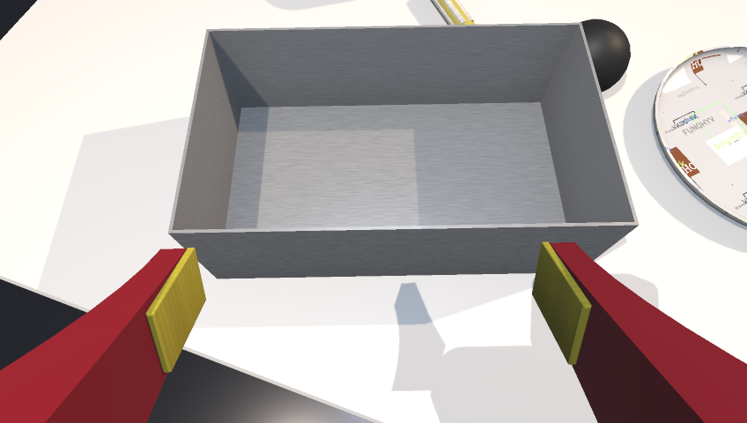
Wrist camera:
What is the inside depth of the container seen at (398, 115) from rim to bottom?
8cm
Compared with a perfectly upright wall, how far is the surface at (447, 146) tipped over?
90°
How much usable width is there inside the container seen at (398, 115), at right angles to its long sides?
14cm
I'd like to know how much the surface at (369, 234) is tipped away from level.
90°
